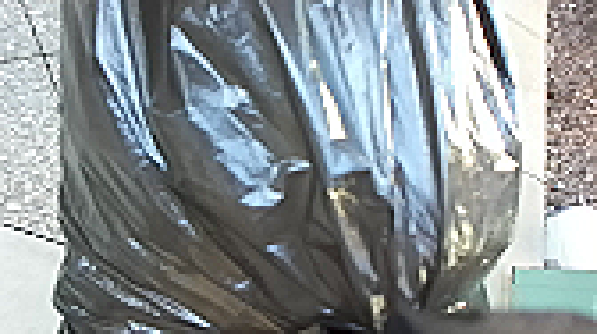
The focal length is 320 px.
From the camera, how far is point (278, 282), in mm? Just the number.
136
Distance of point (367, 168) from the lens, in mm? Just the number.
123
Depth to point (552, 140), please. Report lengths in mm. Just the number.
1426
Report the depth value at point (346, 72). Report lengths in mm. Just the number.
126
